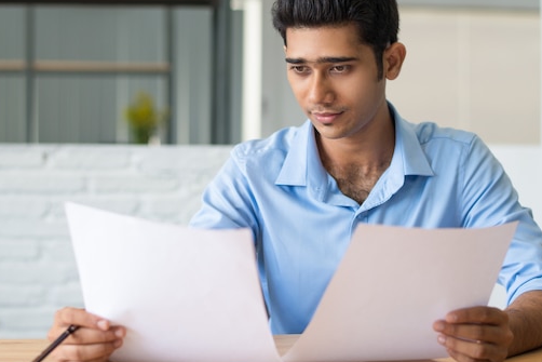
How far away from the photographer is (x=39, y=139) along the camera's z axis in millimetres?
5334

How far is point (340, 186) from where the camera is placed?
1.46m

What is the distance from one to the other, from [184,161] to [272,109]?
11.3 ft

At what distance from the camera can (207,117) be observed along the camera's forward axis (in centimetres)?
570

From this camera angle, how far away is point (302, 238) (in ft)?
4.64

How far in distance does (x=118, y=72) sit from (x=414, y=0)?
6.95ft

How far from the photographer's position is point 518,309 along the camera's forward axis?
112 centimetres

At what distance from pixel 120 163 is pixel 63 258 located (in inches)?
12.4

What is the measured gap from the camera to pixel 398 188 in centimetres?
139

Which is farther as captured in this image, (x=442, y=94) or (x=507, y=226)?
(x=442, y=94)

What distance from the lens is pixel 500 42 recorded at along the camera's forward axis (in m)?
5.74

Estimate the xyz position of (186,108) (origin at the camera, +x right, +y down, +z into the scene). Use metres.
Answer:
(-0.59, -0.50, 5.62)

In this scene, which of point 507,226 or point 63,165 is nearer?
point 507,226

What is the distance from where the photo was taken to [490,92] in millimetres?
5633

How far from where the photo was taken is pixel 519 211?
138cm

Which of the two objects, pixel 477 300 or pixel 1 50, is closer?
pixel 477 300

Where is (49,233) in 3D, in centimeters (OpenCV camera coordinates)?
(-63, 15, 232)

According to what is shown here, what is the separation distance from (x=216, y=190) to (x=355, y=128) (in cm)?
27

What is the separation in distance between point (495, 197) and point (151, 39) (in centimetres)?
436

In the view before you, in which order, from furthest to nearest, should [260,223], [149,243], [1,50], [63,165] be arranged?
[1,50]
[63,165]
[260,223]
[149,243]

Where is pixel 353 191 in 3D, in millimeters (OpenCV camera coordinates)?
(148, 19, 1455)

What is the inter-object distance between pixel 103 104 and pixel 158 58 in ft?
1.65

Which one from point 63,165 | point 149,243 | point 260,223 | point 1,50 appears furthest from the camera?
point 1,50
